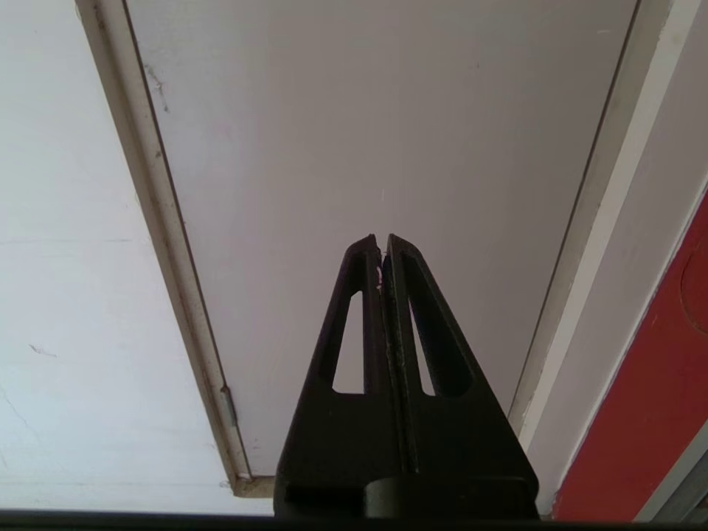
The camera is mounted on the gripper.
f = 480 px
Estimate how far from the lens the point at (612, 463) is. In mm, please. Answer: 753 millimeters or so.
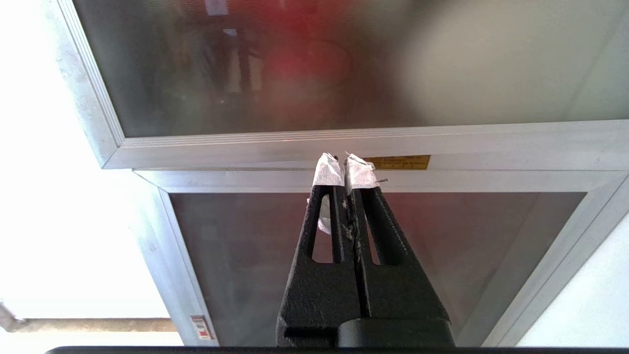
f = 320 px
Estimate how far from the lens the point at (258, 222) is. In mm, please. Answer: 408 millimeters or so.
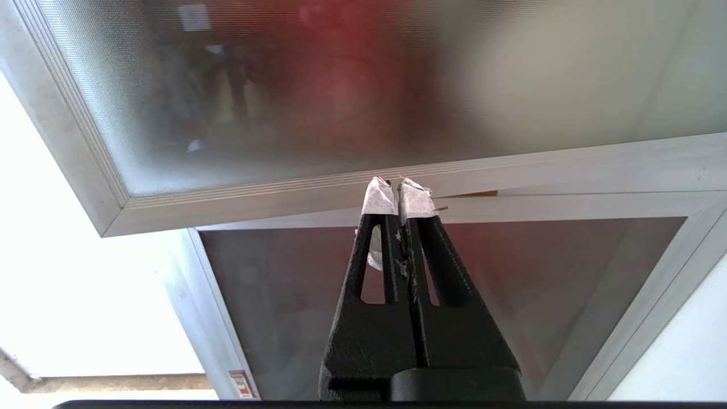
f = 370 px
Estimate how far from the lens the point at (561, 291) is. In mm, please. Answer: 462 millimeters or so.
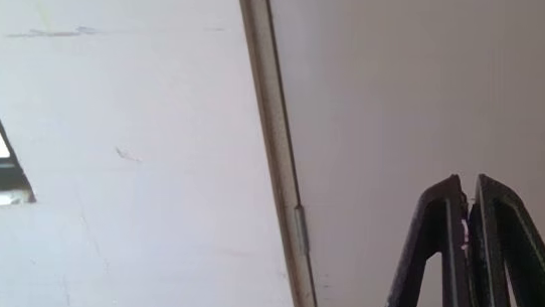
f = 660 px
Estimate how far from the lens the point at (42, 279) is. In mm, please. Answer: 1279 millimeters or so.
